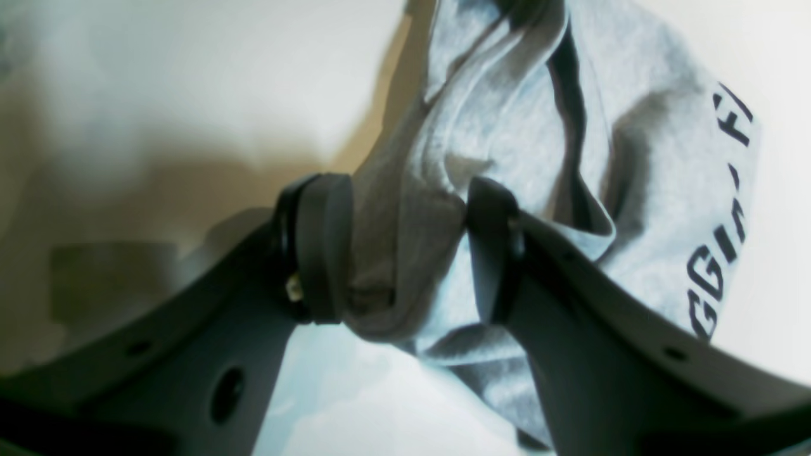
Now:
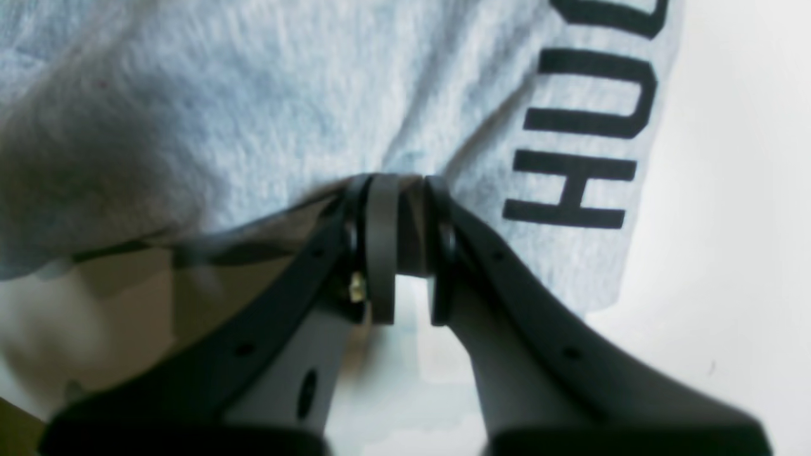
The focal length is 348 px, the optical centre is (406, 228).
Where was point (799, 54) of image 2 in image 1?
[737, 347]
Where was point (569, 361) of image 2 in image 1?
on the gripper
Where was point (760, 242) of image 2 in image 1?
out of view
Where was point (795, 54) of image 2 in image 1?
[734, 347]
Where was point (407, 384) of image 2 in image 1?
out of view
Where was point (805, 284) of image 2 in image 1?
out of view
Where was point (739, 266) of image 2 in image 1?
out of view
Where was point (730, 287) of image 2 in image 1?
out of view
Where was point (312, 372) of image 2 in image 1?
on the gripper
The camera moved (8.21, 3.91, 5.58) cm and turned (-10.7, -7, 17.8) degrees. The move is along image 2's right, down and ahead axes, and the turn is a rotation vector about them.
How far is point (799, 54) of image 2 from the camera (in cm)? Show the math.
Match in image 1: (737, 347)
Lens distortion: too large to triangulate
Estimated depth ≈ 14.4 cm
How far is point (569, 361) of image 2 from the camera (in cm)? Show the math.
Match in image 1: it moves with the camera, so can't triangulate
Estimated depth ≈ 5.5 cm
